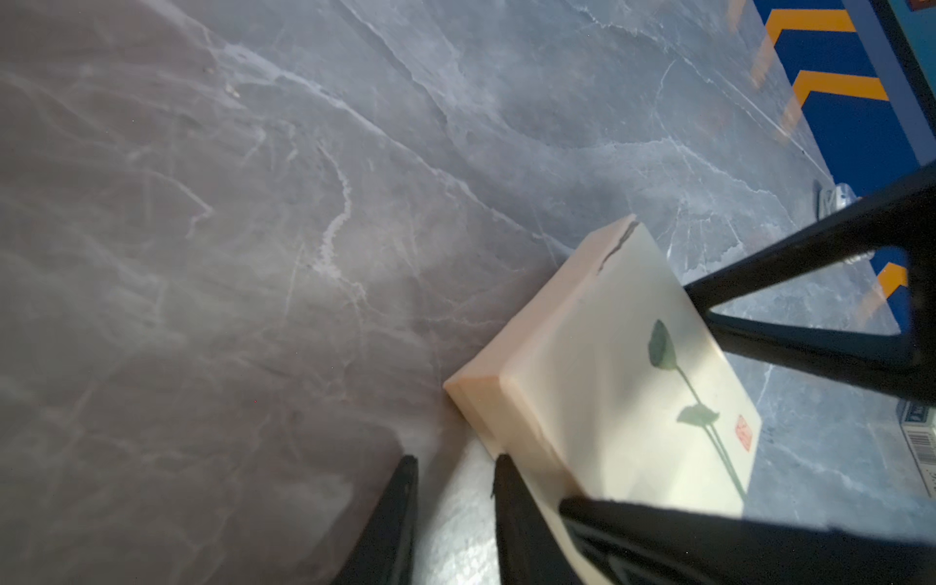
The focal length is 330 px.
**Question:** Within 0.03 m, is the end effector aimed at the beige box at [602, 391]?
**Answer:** No.

